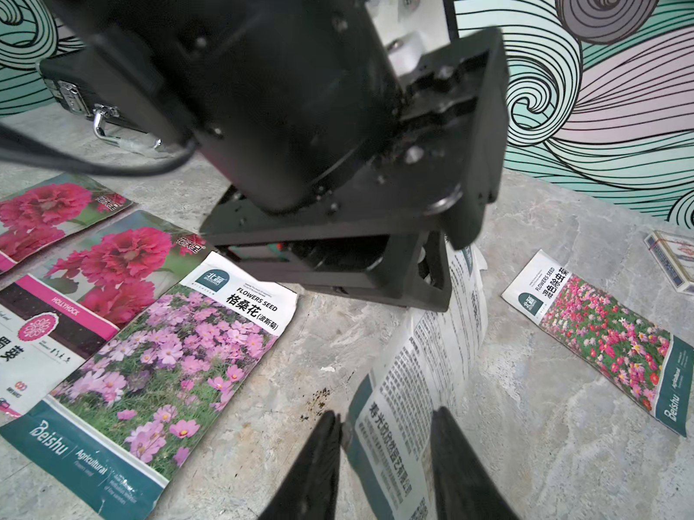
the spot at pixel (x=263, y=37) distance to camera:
56 mm
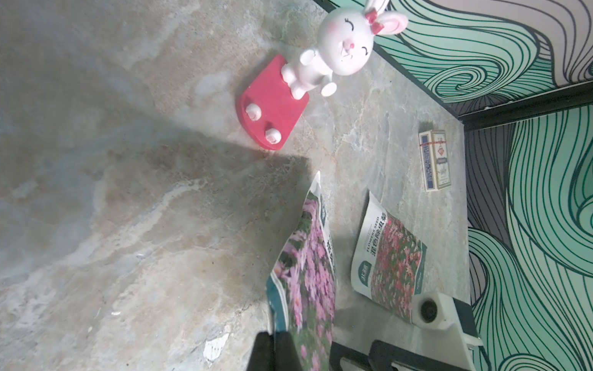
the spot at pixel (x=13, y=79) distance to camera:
117 mm
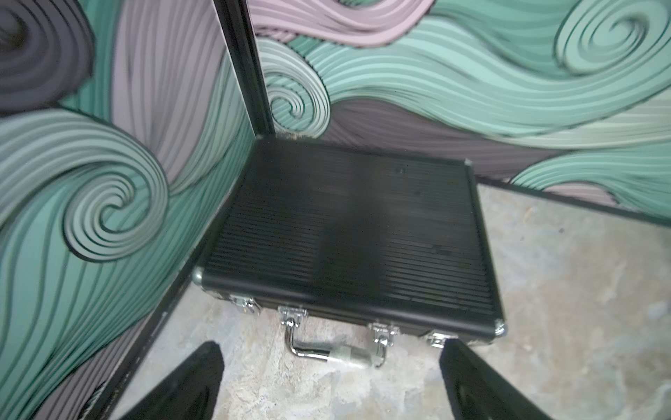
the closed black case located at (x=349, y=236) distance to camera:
248 mm
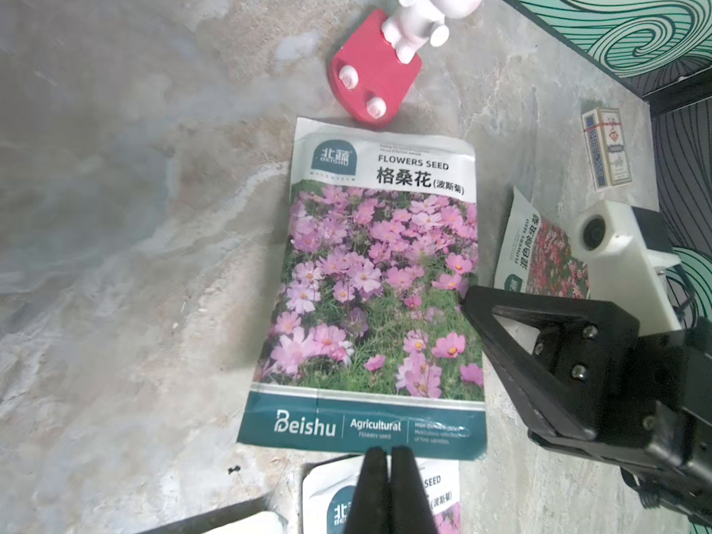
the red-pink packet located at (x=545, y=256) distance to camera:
320 mm
